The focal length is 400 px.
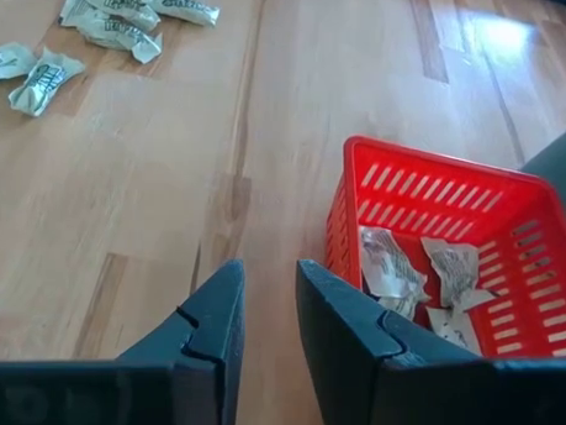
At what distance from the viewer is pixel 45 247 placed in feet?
0.594

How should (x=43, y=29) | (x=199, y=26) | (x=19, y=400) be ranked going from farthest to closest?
(x=199, y=26), (x=43, y=29), (x=19, y=400)

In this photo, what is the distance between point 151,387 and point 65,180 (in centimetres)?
20.0

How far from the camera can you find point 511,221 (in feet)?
0.751

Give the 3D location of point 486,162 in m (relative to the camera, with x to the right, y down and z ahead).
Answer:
(0.145, -0.036, 0.305)

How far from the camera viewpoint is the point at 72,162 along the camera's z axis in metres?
0.209

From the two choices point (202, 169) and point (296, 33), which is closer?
point (202, 169)

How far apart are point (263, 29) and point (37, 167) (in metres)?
0.204

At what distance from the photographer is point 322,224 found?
23.6 centimetres

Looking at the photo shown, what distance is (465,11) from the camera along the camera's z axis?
1.396 feet

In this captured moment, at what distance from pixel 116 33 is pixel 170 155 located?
0.342ft

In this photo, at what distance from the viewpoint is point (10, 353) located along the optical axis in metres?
0.155

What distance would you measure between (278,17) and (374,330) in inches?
12.50

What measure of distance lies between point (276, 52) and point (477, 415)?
30.0 centimetres

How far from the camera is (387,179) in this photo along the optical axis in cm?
21.2

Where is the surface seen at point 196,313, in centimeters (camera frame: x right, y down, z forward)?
(-1.6, 1.9, 7.4)

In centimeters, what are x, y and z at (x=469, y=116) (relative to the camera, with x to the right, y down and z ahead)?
(14.4, -7.5, 32.9)

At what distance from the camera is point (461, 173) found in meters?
0.210

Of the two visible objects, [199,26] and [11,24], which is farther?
[199,26]

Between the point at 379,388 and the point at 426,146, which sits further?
the point at 426,146

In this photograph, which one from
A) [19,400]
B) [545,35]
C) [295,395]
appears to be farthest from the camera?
[545,35]

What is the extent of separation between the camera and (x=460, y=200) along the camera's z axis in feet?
0.732

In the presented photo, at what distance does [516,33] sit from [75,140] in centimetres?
43.0
